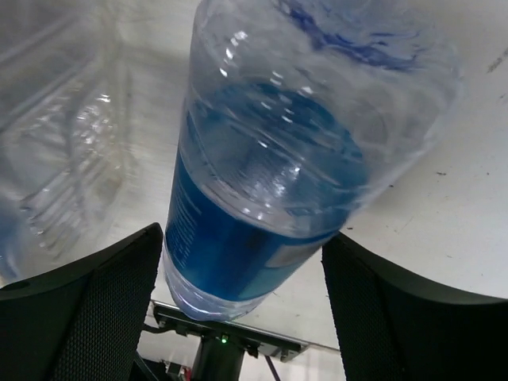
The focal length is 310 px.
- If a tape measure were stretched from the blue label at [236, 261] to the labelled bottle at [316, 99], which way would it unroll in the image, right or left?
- right
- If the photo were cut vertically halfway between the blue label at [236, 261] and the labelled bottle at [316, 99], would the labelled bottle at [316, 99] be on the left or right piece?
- right
